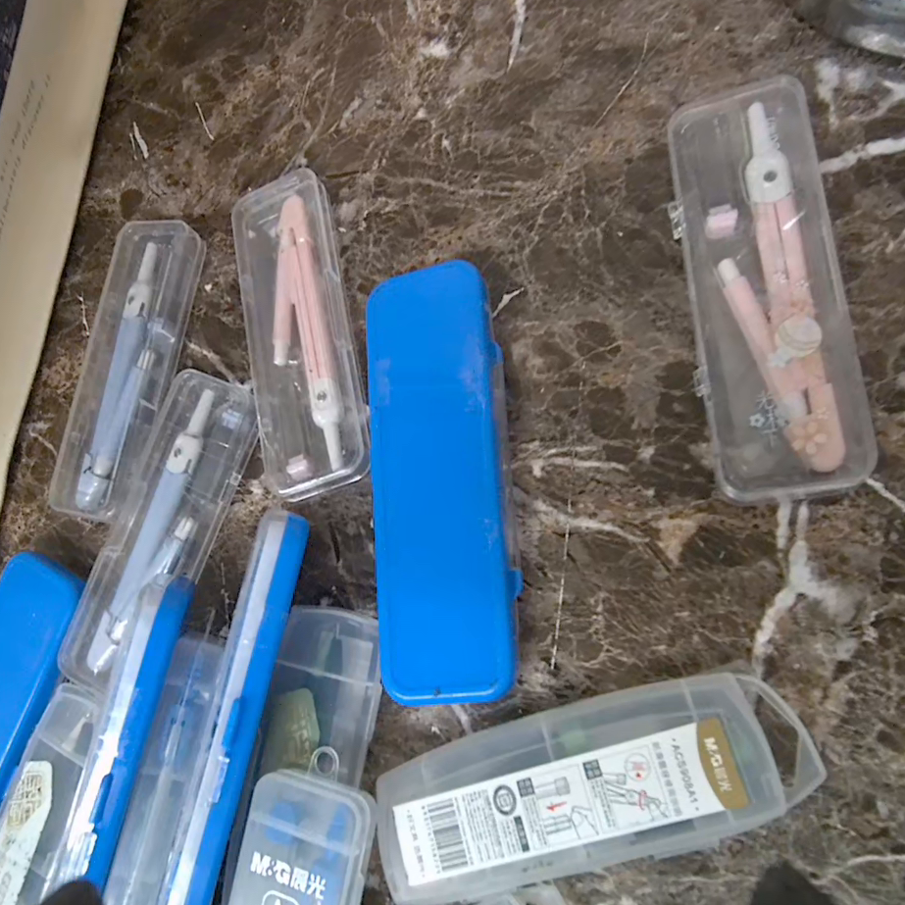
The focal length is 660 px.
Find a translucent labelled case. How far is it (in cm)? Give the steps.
Pixel: (784, 388)
Opposite edges: (737, 90), (802, 496)
Span in pixels = √((802 - 737)² + (496 - 90)²) = 411 px
Real span ≈ 14.2 cm
Depth = focal length × real span / span in pixels = 660 × 14.2 / 411 = 22.8 cm
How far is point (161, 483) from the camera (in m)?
0.293
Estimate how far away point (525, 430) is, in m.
0.254
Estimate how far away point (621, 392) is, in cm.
24.5
